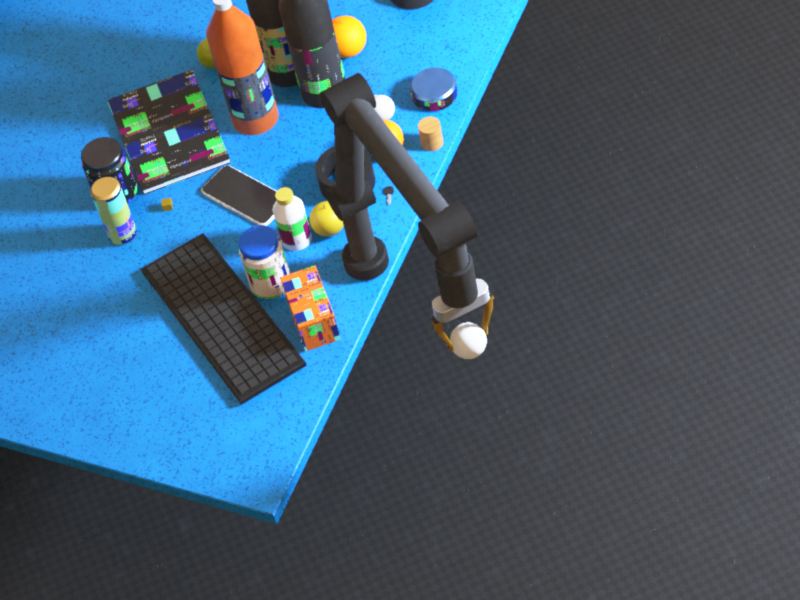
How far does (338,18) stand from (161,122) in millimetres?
384

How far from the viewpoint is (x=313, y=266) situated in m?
3.504

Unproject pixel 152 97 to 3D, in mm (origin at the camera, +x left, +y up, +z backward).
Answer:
(467, 382, -3879)

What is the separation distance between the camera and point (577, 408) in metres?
4.195

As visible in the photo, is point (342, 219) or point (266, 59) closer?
point (342, 219)

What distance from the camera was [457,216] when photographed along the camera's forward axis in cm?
297.7

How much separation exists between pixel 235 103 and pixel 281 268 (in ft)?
1.274

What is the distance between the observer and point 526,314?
435.5cm

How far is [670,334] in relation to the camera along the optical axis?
14.022 feet

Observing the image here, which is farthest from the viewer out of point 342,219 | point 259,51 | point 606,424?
point 606,424

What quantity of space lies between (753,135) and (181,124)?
1403 mm

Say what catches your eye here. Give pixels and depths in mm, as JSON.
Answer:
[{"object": "box", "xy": [310, 308], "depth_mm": 3451}, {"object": "bottle", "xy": [241, 69], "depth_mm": 3663}]

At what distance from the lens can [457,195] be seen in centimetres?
457.8

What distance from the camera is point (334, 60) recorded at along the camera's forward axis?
374.5 centimetres

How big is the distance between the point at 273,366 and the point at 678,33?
1742 mm

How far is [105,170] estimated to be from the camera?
3.656 metres

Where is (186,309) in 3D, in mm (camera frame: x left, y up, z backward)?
(369, -16, -3555)

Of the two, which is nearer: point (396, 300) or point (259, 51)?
point (259, 51)
